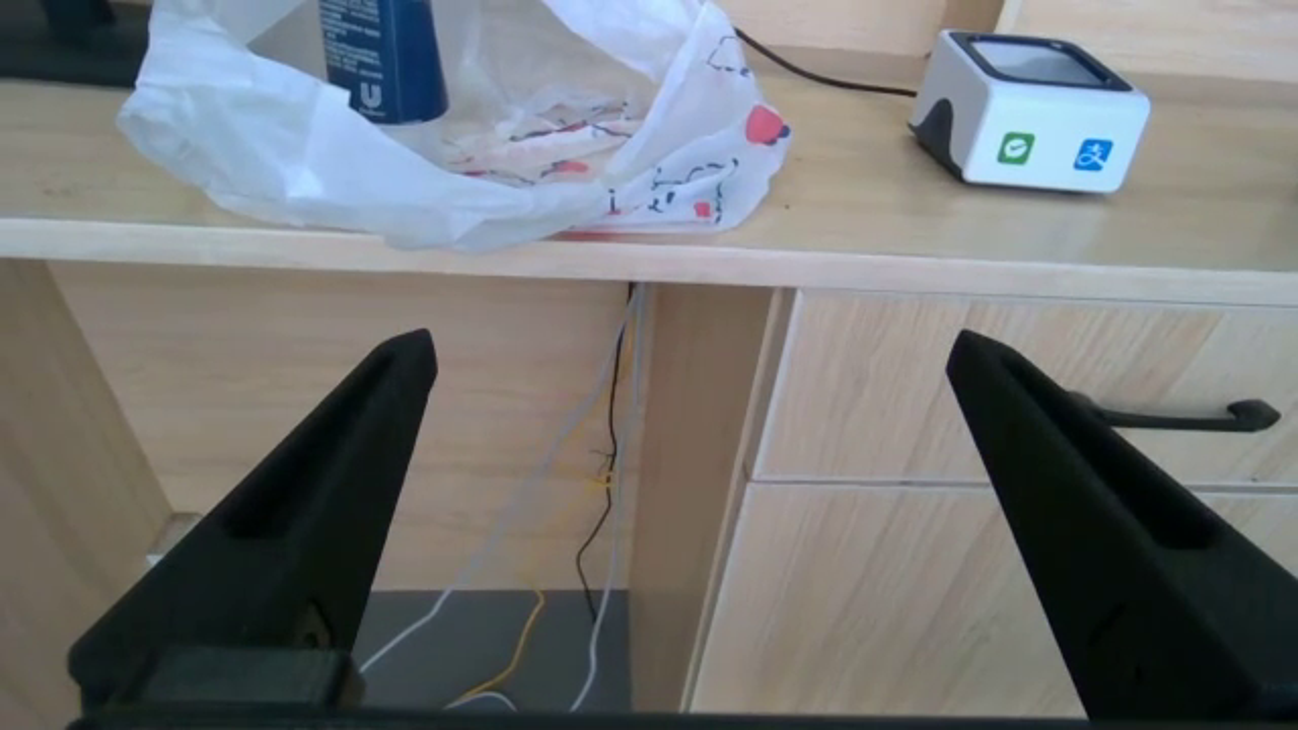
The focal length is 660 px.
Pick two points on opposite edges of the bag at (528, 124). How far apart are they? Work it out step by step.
Physical size ≈ 29.2 cm
Edges: (118, 124), (787, 124)
Apparent size = 787 − 118 = 669 px
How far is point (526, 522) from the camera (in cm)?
111.3
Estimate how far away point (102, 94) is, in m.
0.436
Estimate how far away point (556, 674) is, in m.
1.102
